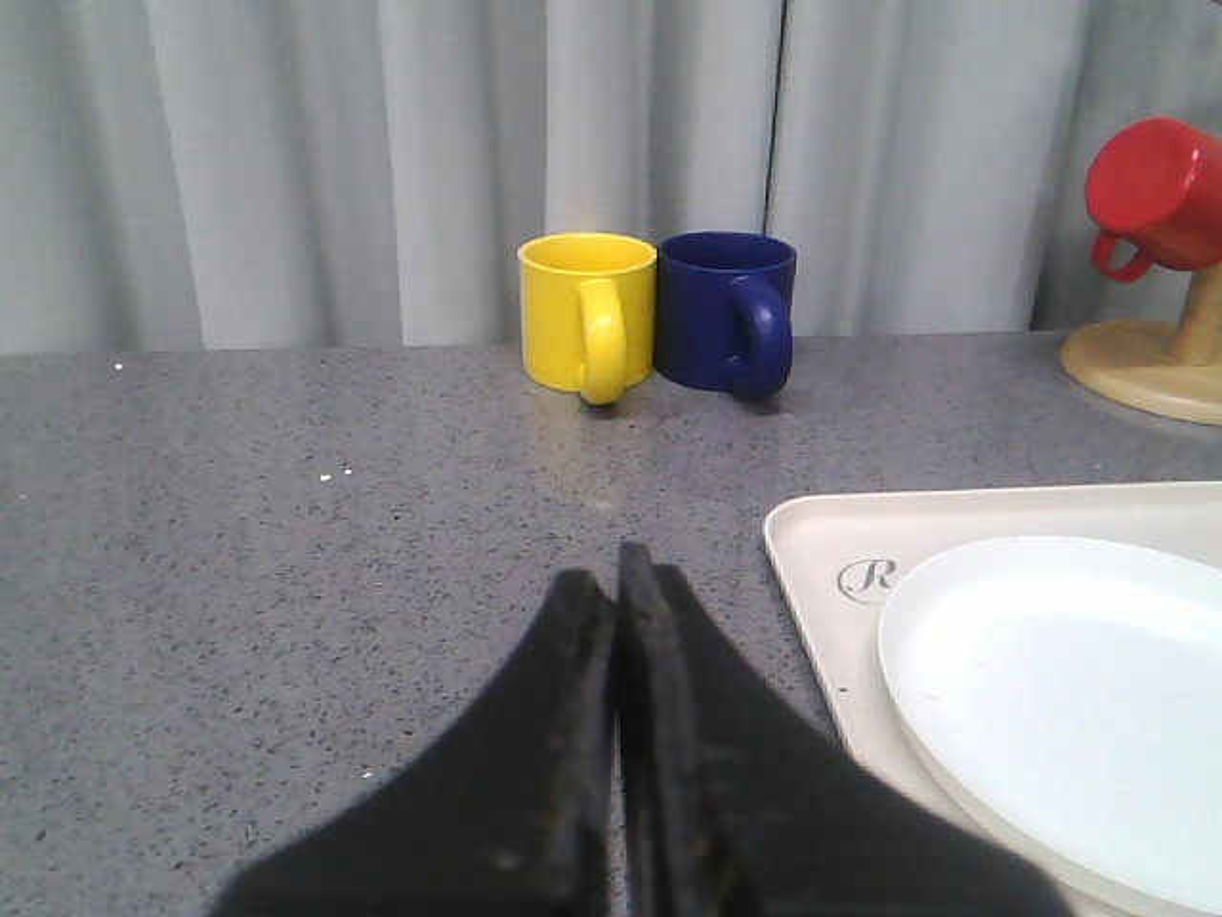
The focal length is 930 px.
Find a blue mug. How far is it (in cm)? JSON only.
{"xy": [722, 335], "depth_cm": 58.4}
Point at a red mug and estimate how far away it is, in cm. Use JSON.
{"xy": [1156, 176], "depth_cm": 51.1}
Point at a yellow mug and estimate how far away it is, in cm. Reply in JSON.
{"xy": [587, 281], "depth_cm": 56.4}
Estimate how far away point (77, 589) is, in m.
0.42
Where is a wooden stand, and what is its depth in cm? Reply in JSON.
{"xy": [1159, 367], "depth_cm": 61.3}
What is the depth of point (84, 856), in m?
0.29
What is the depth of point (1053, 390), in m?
0.61
